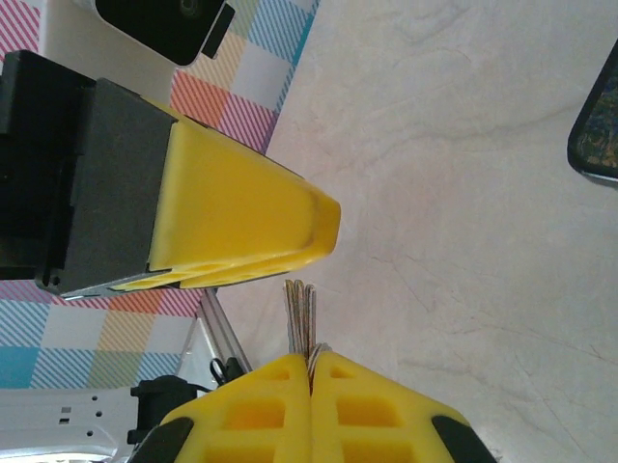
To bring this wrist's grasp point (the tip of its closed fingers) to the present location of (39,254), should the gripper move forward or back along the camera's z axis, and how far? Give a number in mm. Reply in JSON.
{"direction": "forward", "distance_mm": 25}

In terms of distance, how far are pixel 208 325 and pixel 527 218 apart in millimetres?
575

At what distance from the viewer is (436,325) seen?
0.29 metres

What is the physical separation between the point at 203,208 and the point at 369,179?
325 mm

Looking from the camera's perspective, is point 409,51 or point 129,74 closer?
point 129,74

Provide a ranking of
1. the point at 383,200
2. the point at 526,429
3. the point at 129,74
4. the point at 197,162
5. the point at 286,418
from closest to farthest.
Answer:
the point at 286,418 < the point at 197,162 < the point at 129,74 < the point at 526,429 < the point at 383,200

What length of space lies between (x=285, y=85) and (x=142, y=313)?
498 mm

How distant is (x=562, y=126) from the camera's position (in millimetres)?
242

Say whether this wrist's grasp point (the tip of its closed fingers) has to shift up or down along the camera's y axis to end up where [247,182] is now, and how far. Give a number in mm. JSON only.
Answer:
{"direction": "up", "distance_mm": 47}

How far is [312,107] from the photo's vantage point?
1.757 ft

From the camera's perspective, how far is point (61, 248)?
115mm

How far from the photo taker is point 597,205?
21.7 cm

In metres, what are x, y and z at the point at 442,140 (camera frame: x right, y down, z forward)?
(0.119, -0.079, 0.324)

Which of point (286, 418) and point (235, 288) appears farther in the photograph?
point (235, 288)

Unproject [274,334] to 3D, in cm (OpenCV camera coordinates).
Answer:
(-3.8, 13.1, 48.8)

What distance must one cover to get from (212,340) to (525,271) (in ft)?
1.76

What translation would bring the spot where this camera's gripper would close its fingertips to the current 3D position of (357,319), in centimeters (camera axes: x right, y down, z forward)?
(5.0, 4.8, 27.0)

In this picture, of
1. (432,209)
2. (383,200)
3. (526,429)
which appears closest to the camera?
(526,429)

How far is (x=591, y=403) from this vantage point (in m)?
0.20

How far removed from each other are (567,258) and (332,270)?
23.0 cm

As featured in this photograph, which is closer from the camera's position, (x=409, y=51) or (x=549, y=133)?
(x=549, y=133)

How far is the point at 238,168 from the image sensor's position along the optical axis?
8.9 centimetres

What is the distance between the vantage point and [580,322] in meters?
0.21

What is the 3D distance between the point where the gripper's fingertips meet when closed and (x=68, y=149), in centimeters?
9.7

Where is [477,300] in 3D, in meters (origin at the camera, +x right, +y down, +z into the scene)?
(0.122, 0.048, 0.266)

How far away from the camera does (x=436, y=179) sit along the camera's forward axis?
32.0 cm

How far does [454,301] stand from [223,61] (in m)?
0.53
